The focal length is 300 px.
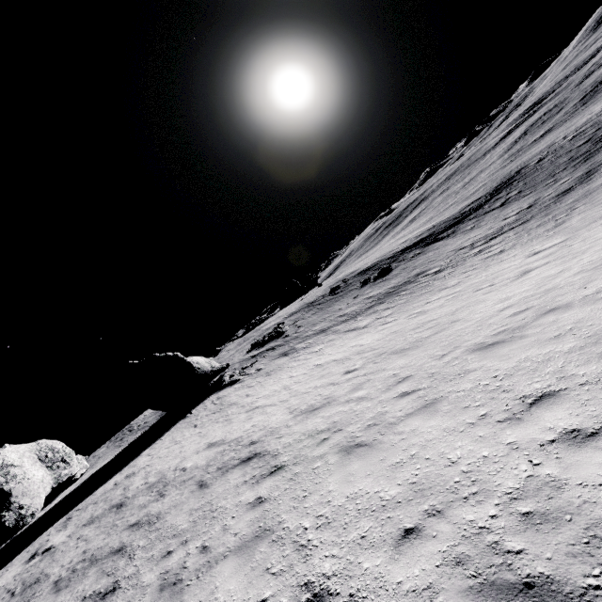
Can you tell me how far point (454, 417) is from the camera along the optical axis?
5.41 metres

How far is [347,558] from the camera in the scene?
3.84 metres

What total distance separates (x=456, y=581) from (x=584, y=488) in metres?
1.56

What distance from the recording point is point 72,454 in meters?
23.8

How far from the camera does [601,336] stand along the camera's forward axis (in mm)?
5219

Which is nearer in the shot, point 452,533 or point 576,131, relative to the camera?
point 452,533

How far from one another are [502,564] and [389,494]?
1838 mm

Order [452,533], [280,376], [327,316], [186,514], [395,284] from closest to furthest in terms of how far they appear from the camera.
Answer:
[452,533], [186,514], [280,376], [395,284], [327,316]

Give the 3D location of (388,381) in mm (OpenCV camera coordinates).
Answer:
(2664, 2436, 9117)

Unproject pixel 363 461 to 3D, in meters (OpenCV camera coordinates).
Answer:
(1.19, 3.06, 5.74)

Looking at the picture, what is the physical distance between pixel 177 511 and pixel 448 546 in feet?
26.7

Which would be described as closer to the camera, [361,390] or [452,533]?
[452,533]

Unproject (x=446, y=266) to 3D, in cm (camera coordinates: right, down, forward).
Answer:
(1228, -290, 2544)

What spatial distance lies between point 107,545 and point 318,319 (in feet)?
83.6

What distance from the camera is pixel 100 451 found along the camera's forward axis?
1199 inches

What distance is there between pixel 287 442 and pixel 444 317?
8.43m

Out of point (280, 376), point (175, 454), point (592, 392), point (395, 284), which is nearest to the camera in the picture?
point (592, 392)

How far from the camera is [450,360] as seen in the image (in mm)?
7988

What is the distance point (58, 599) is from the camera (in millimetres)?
7590

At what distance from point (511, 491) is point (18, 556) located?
20273 mm

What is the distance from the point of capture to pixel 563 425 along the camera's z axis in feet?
12.6

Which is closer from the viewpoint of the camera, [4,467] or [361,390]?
[361,390]

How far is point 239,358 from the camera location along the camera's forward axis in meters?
33.2
